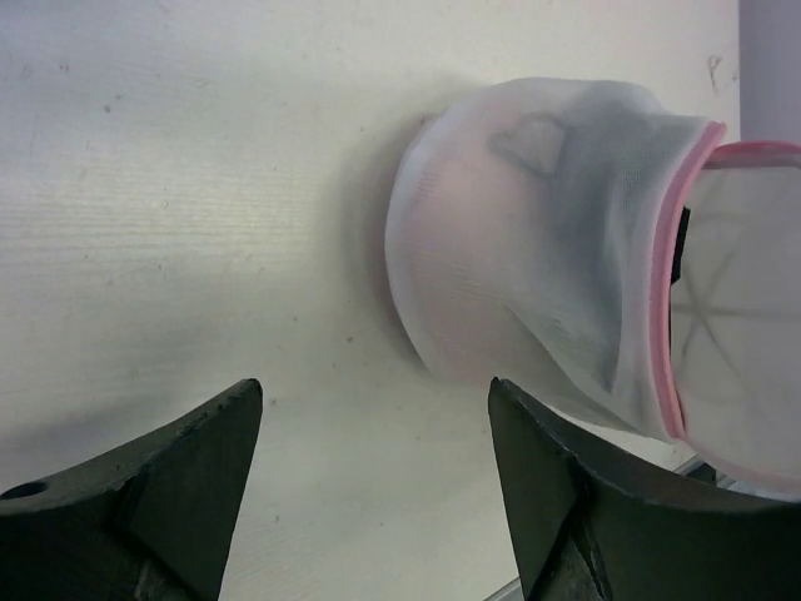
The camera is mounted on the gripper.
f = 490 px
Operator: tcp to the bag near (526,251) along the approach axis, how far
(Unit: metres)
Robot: 0.060 metres from the fingertips.
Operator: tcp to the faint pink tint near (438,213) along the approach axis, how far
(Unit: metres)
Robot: 0.088 metres from the fingertips.
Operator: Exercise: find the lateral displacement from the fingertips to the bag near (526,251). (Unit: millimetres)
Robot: 54 millimetres right, approximately.
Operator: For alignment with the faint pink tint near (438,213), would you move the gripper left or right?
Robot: Easy: right.
